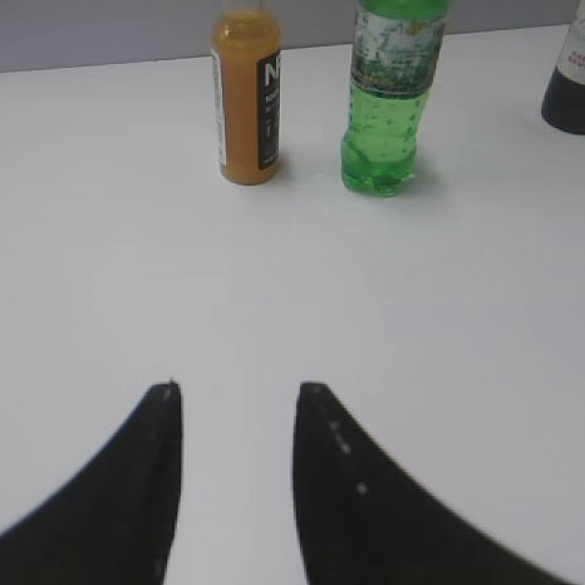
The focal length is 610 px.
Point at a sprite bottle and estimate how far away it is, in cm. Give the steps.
Position in the image: (399, 14)
Opposite edges: (351, 77), (427, 91)
Apparent size = sqrt((427 - 351)^2 + (91 - 77)^2) = 77 px
True size: about 5.1 cm
Distance from the camera = focal length * true size / apparent size = 610 * 5.1 / 77 = 40.4 cm
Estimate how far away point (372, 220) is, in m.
0.47
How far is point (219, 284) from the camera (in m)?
0.43
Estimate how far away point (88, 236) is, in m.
0.46
